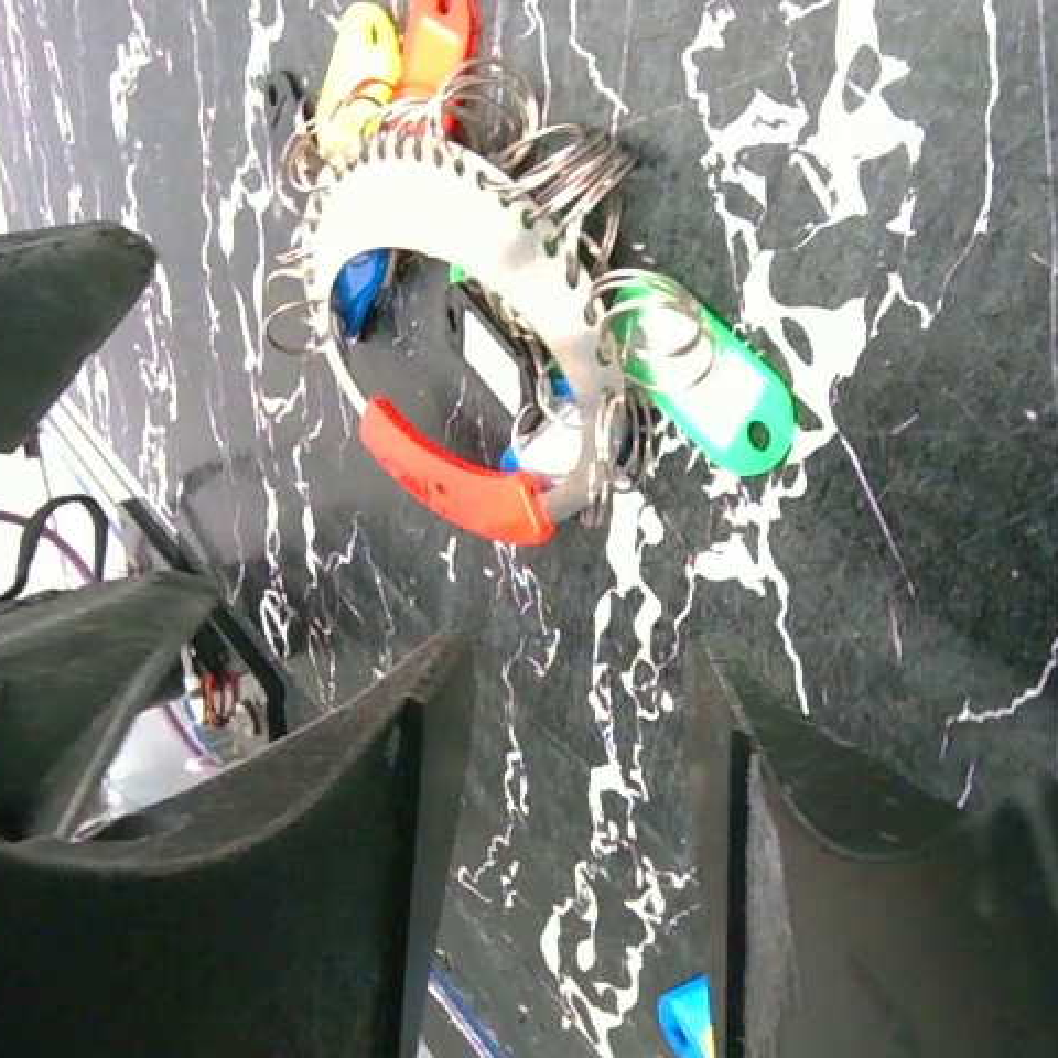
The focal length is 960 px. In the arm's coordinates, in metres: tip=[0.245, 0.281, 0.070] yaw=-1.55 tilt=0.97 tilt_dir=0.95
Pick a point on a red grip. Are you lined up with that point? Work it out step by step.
Red grip: at (481, 497)
Going straight down, the gripper lands at: (799, 563)
Offset right in the image ≈ -0.082 m
Offset up in the image ≈ -0.003 m
Image right, in the arm's axes = (cos(yaw), sin(yaw)) = (cos(-1.55), sin(-1.55)) = (0.021, -1.000)
Image up, in the arm's axes = (-sin(yaw), cos(yaw)) = (1.000, 0.021)
Move = offset right × image right + offset up × image up = -0.082 × (0.021, -1.000) + (-0.003) × (1.000, 0.021) = (-0.005, 0.082) m
New position = tip + move = (0.245, 0.281) + (-0.005, 0.082) = (0.240, 0.363) m
Length of the move = √((-0.005)² + 0.082²) = 0.082 m
Lined up (within 0.02 m)? 0.082 ≥ 0.02, so no
